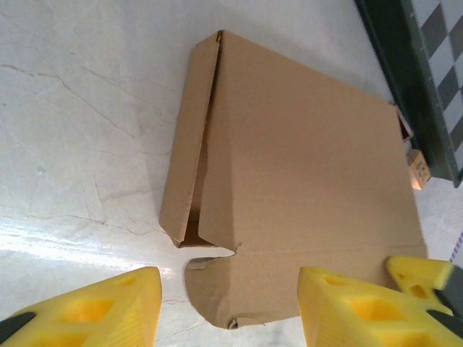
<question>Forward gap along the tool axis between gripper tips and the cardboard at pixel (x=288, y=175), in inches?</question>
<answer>3.7 in</answer>
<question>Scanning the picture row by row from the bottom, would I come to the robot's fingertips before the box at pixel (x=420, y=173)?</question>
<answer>yes</answer>
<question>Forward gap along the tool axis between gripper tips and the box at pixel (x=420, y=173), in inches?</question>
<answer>11.6 in</answer>
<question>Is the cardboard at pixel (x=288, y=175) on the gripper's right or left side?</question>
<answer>right</answer>
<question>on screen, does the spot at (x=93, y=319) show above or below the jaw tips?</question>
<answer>below</answer>
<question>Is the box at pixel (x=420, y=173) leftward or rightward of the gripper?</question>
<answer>right</answer>
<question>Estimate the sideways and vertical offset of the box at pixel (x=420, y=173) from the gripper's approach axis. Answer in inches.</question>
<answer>10.9 in right / 4.1 in down</answer>
